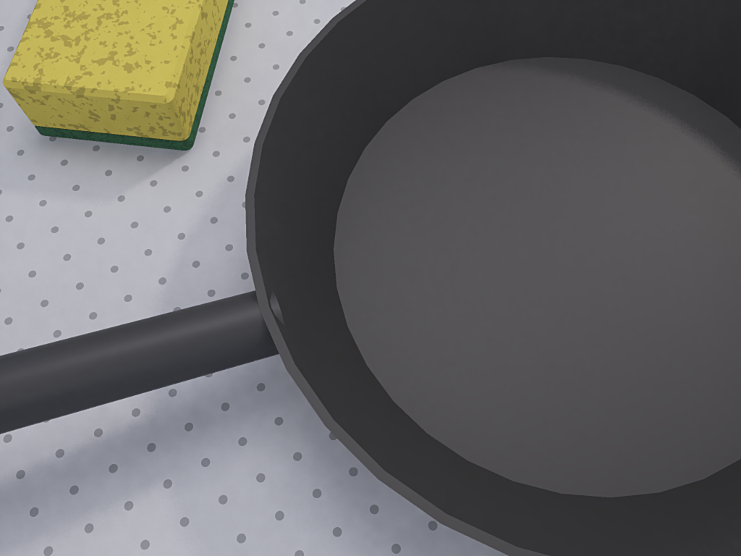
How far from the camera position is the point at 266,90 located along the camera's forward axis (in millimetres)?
305

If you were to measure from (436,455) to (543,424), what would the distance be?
41 mm

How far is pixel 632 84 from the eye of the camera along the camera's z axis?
299 mm

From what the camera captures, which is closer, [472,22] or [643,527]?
[643,527]

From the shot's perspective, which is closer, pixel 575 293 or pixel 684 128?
pixel 575 293

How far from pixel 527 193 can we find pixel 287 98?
0.333 feet

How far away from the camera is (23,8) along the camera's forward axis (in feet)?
1.07

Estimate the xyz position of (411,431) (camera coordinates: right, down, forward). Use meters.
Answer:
(0.014, 0.051, 0.231)

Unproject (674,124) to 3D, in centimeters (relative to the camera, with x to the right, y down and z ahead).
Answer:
(12.7, -6.4, 29.0)

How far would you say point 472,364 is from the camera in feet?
0.82

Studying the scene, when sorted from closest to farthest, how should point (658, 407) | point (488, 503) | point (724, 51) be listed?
point (488, 503), point (658, 407), point (724, 51)

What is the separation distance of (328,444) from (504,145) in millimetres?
140

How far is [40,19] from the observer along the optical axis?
0.28m

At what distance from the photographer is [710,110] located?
0.960ft

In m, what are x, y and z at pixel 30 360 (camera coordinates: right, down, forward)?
(-0.096, 0.023, 0.196)

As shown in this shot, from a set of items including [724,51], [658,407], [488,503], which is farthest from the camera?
[724,51]

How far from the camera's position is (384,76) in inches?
11.16

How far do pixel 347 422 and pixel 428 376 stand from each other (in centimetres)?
5.1

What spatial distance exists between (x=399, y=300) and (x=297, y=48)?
0.13 meters

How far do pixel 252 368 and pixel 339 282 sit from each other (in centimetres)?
4.5

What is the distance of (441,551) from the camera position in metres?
0.23

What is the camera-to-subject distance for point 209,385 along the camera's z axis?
0.823 feet
